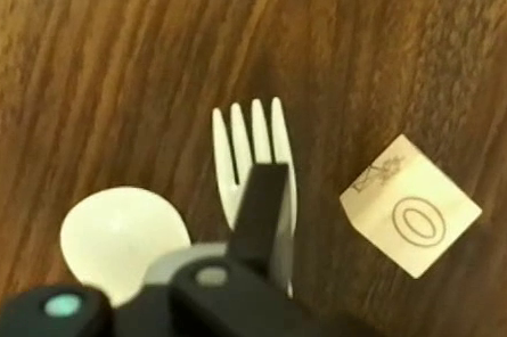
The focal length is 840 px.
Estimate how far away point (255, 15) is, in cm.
26.1
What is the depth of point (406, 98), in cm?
27.7
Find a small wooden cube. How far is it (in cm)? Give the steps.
Pixel: (415, 207)
Edge pixels: (366, 169), (449, 248)
Size in the image = sqrt((449 - 366)^2 + (248 - 169)^2) = 115 px
Physical size ≈ 3.6 cm
Depth = focal length * physical size / size in the image = 840 * 3.6 / 115 = 26.3 cm
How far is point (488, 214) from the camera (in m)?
0.29
